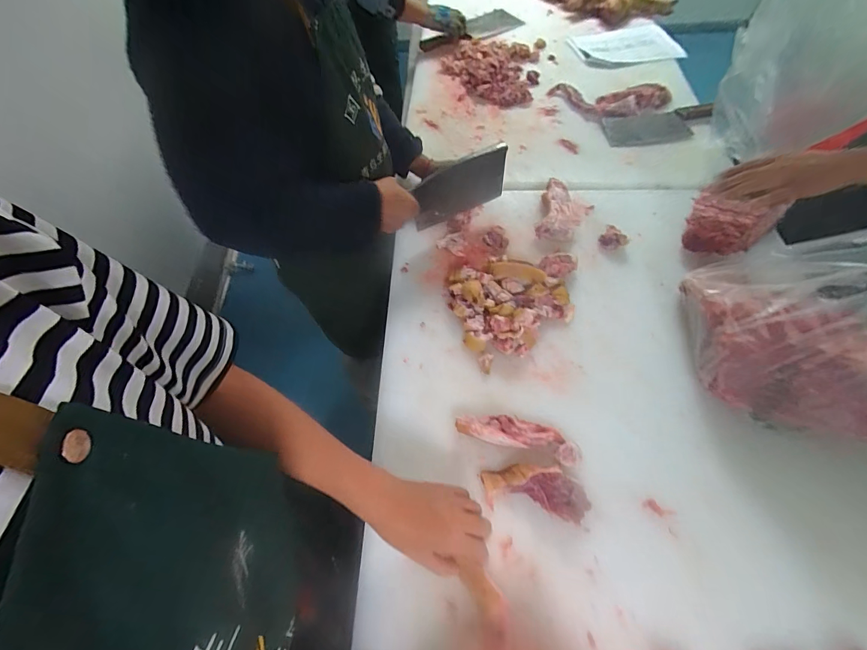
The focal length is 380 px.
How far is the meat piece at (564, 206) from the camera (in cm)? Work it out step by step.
Endpoints: (569, 192), (538, 238)
Real size ≈ 11.8 cm
Size in the image = √((569 - 538)² + (238 - 192)²) = 55 px
Distance = focal length × real size / size in the image = 380 × 11.8 / 55 = 81.5 cm
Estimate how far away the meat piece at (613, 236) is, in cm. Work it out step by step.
Endpoints: (606, 227), (628, 243)
Real size ≈ 5.5 cm
Size in the image = √((628 - 606)² + (243 - 227)²) = 27 px
Distance = focal length × real size / size in the image = 380 × 5.5 / 27 = 77.4 cm
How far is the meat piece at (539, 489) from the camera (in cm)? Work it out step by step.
Endpoints: (479, 477), (587, 498)
Real size ≈ 15.4 cm
Size in the image = √((587 - 479)² + (498 - 477)²) = 110 px
Distance = focal length × real size / size in the image = 380 × 15.4 / 110 = 53.2 cm
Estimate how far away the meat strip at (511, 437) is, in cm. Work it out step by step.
Endpoints: (456, 418), (580, 456)
Real size ≈ 19.5 cm
Size in the image = √((580 - 456)² + (456 - 418)²) = 130 px
Distance = focal length × real size / size in the image = 380 × 19.5 / 130 = 57.0 cm
